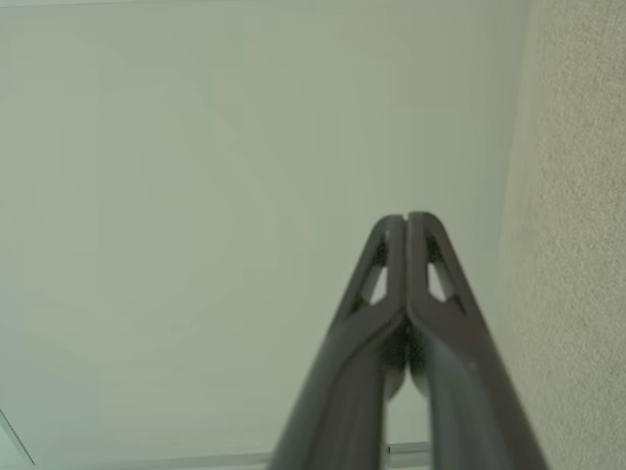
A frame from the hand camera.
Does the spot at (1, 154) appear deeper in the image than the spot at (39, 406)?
no
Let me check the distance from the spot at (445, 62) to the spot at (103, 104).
0.477 metres
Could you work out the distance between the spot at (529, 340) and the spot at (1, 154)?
0.784 metres
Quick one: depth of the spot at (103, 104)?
0.806 metres
